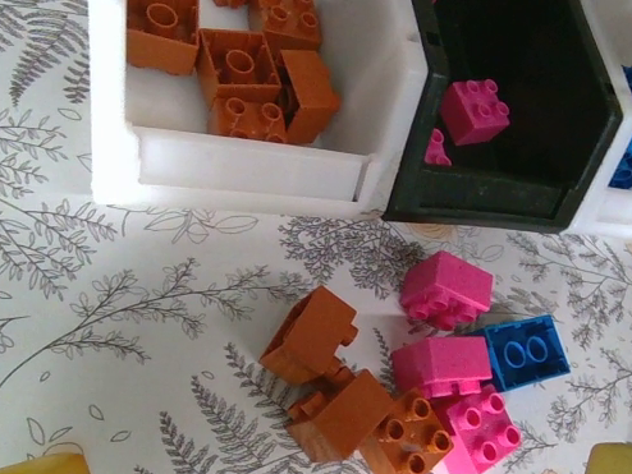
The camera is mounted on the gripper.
Q1. Is it wrong to say the orange lego @ (x=407, y=445) isn't to the right of the blue brick @ (x=526, y=354)?
A1. no

Q2. To slide the orange lego @ (x=407, y=445) away from the orange-brown brick @ (x=300, y=354), which way should I push it, right or left, from the camera's view?
A2. right

Q3. Which piece, right or left, would the blue brick @ (x=526, y=354) land in if the picture were sliced top to bottom at a point between the blue brick @ (x=526, y=354) and the orange-brown brick @ (x=300, y=354)?
A3. right

